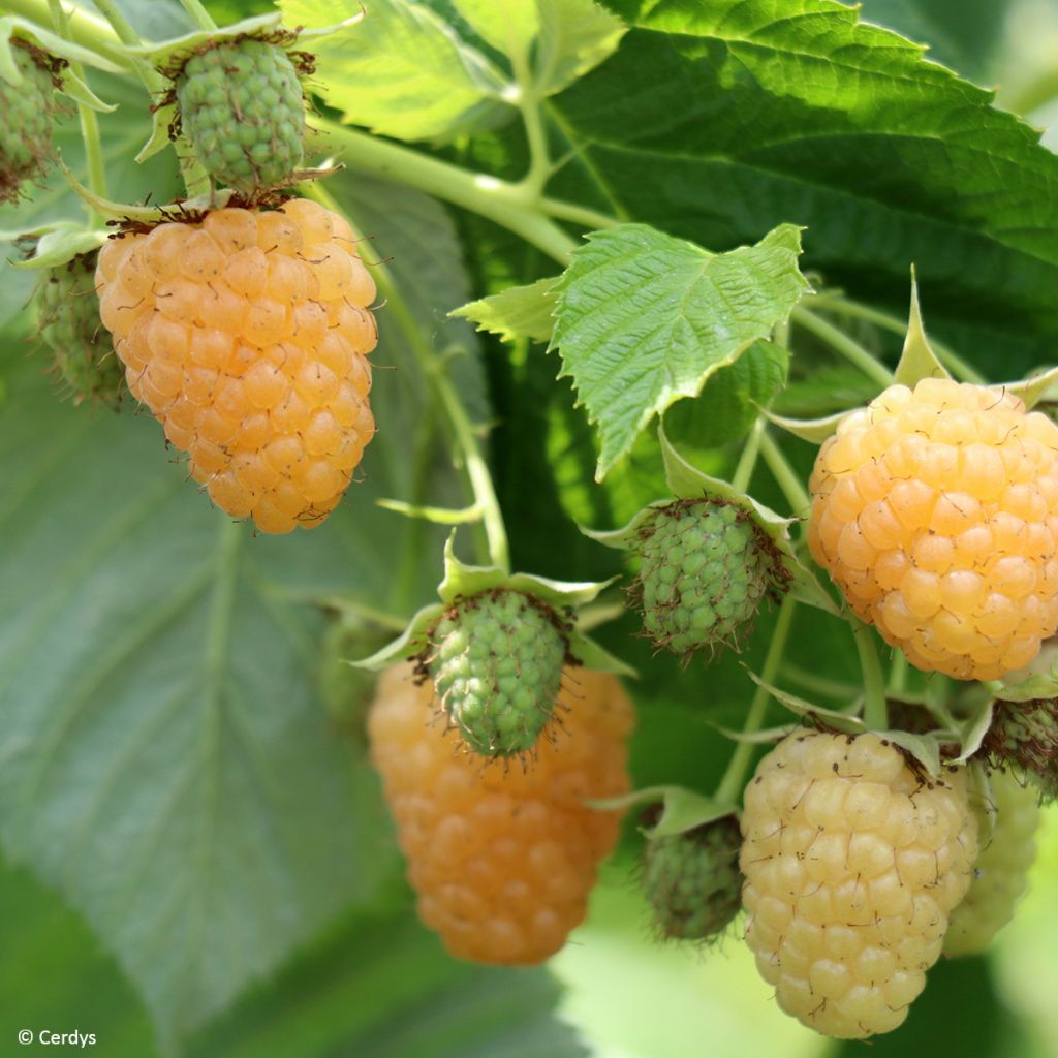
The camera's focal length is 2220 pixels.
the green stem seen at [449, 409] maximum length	37 millimetres
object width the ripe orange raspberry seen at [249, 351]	23 millimetres
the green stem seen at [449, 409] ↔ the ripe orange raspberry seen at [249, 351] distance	42 millimetres
